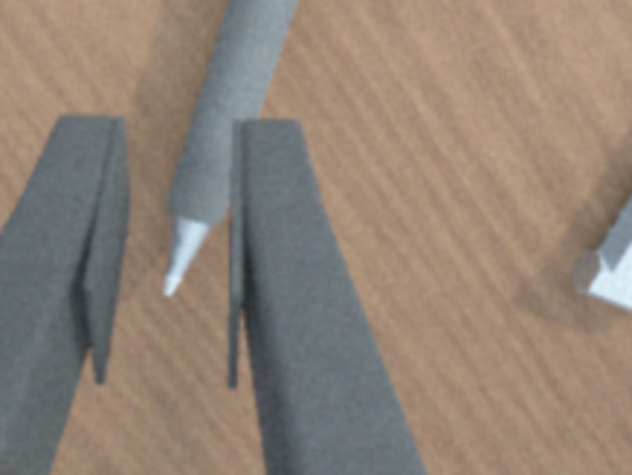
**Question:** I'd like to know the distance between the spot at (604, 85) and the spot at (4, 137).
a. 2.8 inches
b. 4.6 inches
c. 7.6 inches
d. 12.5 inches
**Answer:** b.

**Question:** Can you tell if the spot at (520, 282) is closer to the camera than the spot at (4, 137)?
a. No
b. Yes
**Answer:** a.

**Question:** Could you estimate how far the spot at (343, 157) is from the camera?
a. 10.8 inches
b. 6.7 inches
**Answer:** b.

